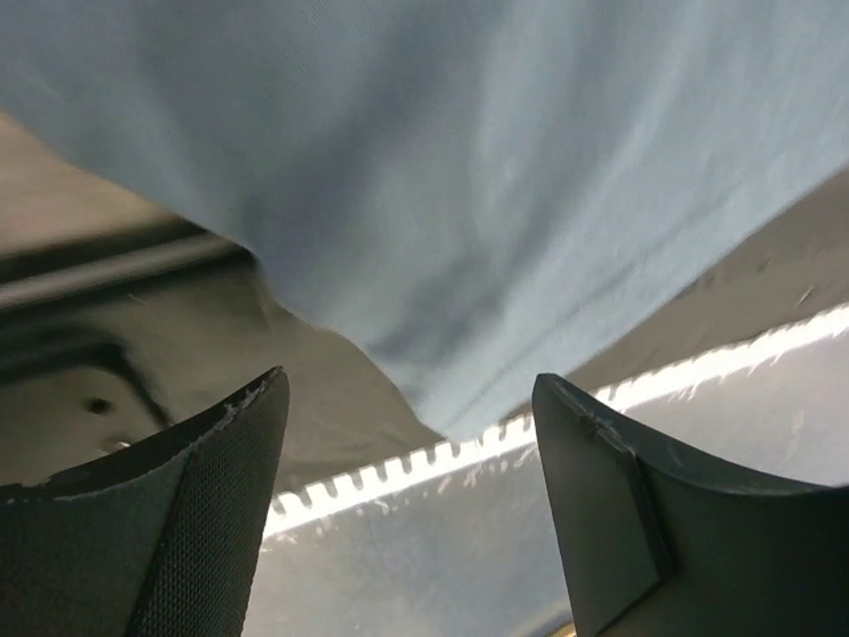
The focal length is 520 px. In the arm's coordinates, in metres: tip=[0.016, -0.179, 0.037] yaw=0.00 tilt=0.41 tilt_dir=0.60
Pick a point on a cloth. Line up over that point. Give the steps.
Cloth: at (472, 186)
Spot straight below the gripper: (387, 332)
Error right in the picture ≈ 0.026 m
Error up in the picture ≈ 0.047 m
Picture right, in the arm's axes = (cos(yaw), sin(yaw)) = (cos(0.00), sin(0.00)) = (1.000, 0.000)
Picture up, in the arm's axes = (-sin(yaw), cos(yaw)) = (0.000, 1.000)
Move = error right * picture right + error up * picture up = 0.026 * (1.000, 0.000) + 0.047 * (0.000, 1.000) = (0.026, 0.047) m
New position = tip + move = (0.016, -0.179) + (0.026, 0.047) = (0.042, -0.132) m
Length of the move = sqrt(0.026^2 + 0.047^2) = 0.054 m
Lined up before moving (within 0.02 m)? 0.054 >= 0.02, so no
